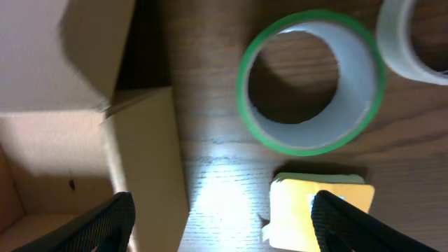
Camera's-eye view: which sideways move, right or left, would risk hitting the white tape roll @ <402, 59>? Right.
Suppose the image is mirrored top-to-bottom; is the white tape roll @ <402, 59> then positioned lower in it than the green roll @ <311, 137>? Yes.
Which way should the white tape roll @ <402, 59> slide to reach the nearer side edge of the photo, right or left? Right.
